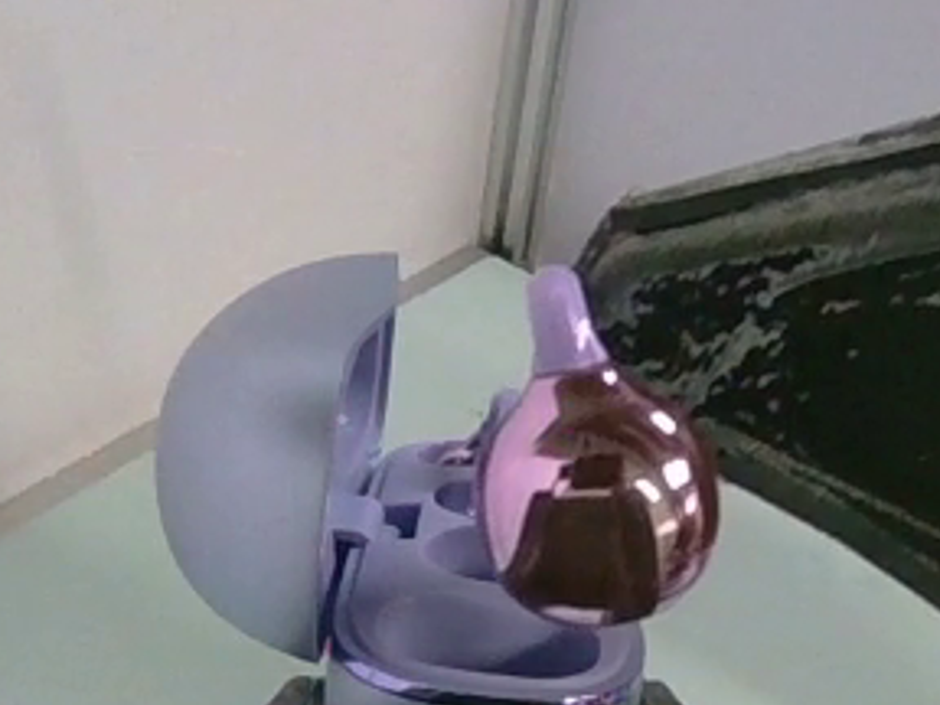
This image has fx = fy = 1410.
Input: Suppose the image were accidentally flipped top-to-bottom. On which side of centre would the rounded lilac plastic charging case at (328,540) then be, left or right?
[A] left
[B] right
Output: A
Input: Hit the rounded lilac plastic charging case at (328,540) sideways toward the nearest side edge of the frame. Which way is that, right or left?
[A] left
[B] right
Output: A
